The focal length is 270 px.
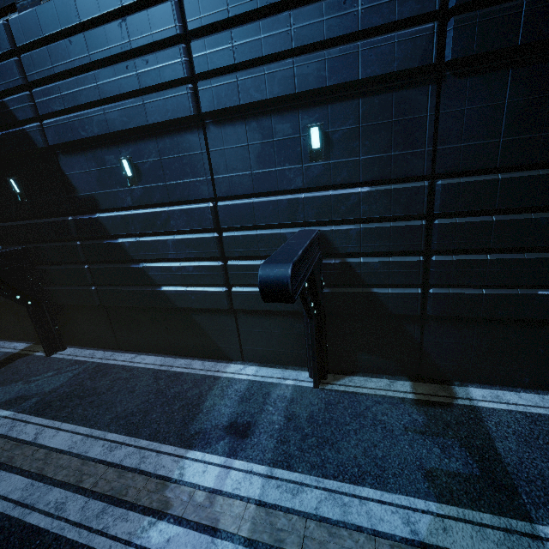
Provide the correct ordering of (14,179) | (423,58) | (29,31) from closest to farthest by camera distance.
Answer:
(423,58)
(29,31)
(14,179)

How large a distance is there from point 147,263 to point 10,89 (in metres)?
7.19

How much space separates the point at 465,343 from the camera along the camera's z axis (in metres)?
7.85

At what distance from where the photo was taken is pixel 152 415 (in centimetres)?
837

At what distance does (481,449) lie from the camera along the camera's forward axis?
6312 mm

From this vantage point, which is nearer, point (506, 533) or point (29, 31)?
point (506, 533)

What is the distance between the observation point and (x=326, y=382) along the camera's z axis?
8.93m

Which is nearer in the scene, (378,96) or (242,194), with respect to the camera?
(378,96)

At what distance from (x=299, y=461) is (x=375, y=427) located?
7.14 feet

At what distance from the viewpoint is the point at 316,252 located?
24.2 ft

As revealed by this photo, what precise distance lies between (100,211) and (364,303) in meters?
9.92

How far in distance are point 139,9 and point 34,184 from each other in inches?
289

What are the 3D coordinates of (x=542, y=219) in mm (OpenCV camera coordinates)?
(6096, -1258, 6242)

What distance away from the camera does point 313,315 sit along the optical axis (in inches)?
310

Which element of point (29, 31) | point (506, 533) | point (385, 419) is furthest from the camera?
point (29, 31)

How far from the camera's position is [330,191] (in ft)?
24.3

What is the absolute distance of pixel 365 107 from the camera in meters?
6.68

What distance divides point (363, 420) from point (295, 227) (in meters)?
5.63

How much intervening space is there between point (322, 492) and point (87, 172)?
38.5 ft

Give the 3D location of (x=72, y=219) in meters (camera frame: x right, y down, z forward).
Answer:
(-7.61, -2.08, 10.34)

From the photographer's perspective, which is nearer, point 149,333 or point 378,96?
point 378,96

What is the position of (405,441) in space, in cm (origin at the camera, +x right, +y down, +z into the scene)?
(319, 407, 669)

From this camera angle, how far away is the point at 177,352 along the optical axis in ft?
37.0
